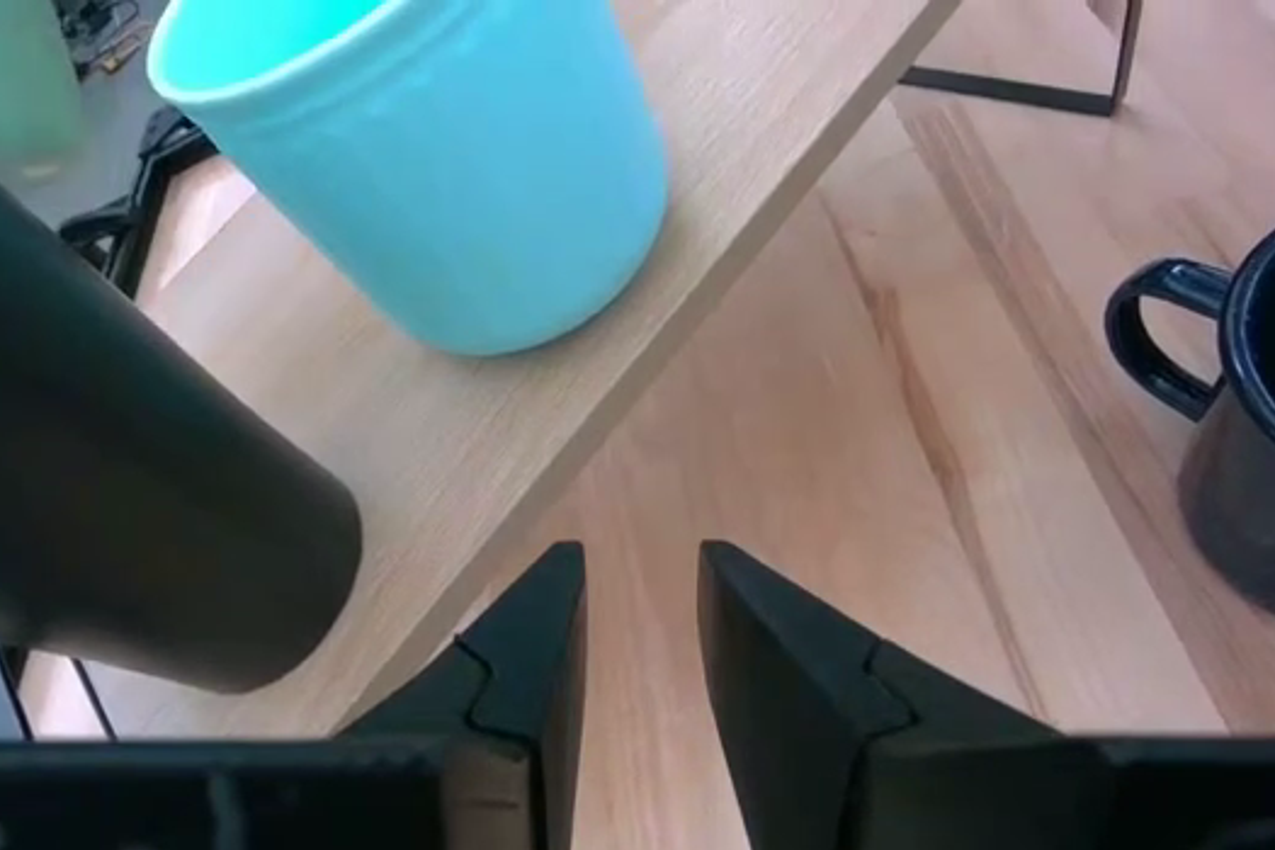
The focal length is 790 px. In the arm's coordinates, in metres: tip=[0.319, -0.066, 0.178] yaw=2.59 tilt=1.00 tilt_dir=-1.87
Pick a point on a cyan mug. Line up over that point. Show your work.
Cyan mug: pixel (433, 122)
Spot straight below the gripper: (821, 808)
Gap right in the image ≈ -0.023 m
Gap up in the image ≈ 0.074 m
Image right, in the arm's axes = (cos(yaw), sin(yaw)) = (cos(2.59), sin(2.59)) = (-0.852, 0.524)
Image up, in the arm's axes = (-sin(yaw), cos(yaw)) = (-0.524, -0.852)
Move = gap right × image right + gap up × image up = -0.023 × (-0.852, 0.524) + 0.074 × (-0.524, -0.852) = (-0.019, -0.075) m
Target = tip + move = (0.319, -0.066) + (-0.019, -0.075) = (0.300, -0.141) m
Length of the move = √((-0.019)² + (-0.075)²) = 0.077 m
Lined up to begin with (within 0.02 m)? 0.077 ≥ 0.02, so no
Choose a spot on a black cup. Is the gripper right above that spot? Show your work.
Black cup: pixel (1264, 457)
Spot straight below the gripper: (821, 808)
Gap right in the image ≈ 0.122 m
Gap up in the image ≈ 0.054 m
Image right, in the arm's axes = (cos(yaw), sin(yaw)) = (cos(2.59), sin(2.59)) = (-0.852, 0.524)
Image up, in the arm's axes = (-sin(yaw), cos(yaw)) = (-0.524, -0.852)
Move = gap right × image right + gap up × image up = 0.122 × (-0.852, 0.524) + 0.054 × (-0.524, -0.852) = (-0.132, 0.018) m
Target = tip + move = (0.319, -0.066) + (-0.132, 0.018) = (0.187, -0.048) m
Length of the move = √((-0.132)² + 0.018²) = 0.133 m
Lined up (within 0.02 m)? 0.133 ≥ 0.02, so no
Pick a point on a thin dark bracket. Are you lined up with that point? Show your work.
Thin dark bracket: pixel (945, 81)
Spot straight below the gripper: (821, 808)
Gap right in the image ≈ 0.118 m
Gap up in the image ≈ 0.317 m
Image right, in the arm's axes = (cos(yaw), sin(yaw)) = (cos(2.59), sin(2.59)) = (-0.852, 0.524)
Image up, in the arm's axes = (-sin(yaw), cos(yaw)) = (-0.524, -0.852)
Move = gap right × image right + gap up × image up = 0.118 × (-0.852, 0.524) + 0.317 × (-0.524, -0.852) = (-0.267, -0.208) m
Target = tip + move = (0.319, -0.066) + (-0.267, -0.208) = (0.052, -0.274) m
Length of the move = √((-0.267)² + (-0.208)²) = 0.338 m
Lined up (within 0.02 m)? 0.338 ≥ 0.02, so no
